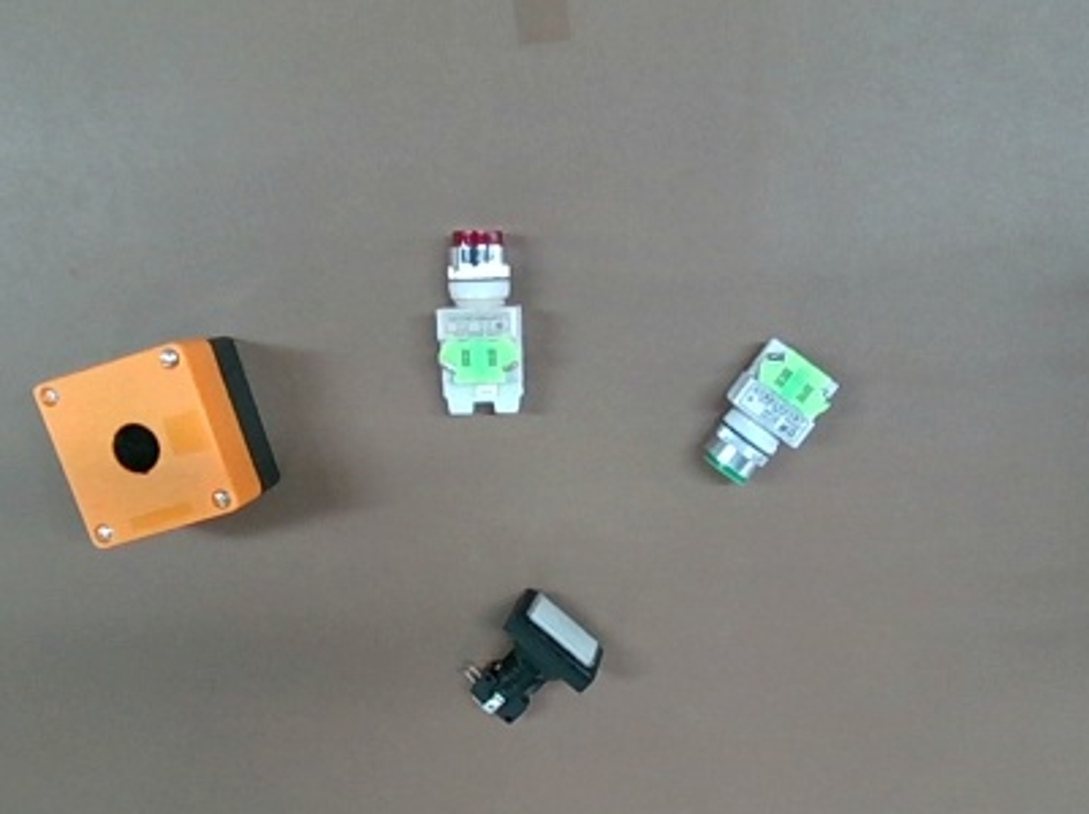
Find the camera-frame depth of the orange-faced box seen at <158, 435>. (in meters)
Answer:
0.45 m
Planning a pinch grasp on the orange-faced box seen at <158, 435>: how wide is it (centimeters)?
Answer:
9 cm
